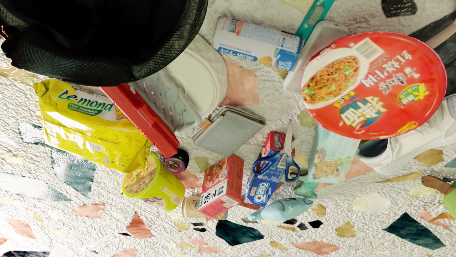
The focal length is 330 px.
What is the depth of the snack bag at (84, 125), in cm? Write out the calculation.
Edges: (39, 107), (150, 147)
Physical size ~ 24.5 cm
Size in pixels = sqrt((150 - 39)**2 + (147 - 107)**2) = 118 px
Depth = focal length * physical size / size in pixels = 330 * 24.5 / 118 = 68.5 cm
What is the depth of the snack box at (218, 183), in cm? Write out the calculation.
Edges: (223, 157), (213, 218)
Physical size ~ 14.1 cm
Size in pixels = sqrt((223 - 213)**2 + (218 - 157)**2) = 62 px
Depth = focal length * physical size / size in pixels = 330 * 14.1 / 62 = 75.0 cm
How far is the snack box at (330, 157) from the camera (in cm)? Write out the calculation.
Edges: (328, 130), (309, 181)
Physical size ~ 11.0 cm
Size in pixels = sqrt((328 - 309)**2 + (181 - 130)**2) = 54 px
Depth = focal length * physical size / size in pixels = 330 * 11.0 / 54 = 67.2 cm
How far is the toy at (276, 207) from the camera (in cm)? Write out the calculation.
Edges: (249, 219), (313, 201)
Physical size ~ 16.2 cm
Size in pixels = sqrt((313 - 249)**2 + (219 - 201)**2) = 66 px
Depth = focal length * physical size / size in pixels = 330 * 16.2 / 66 = 81.0 cm
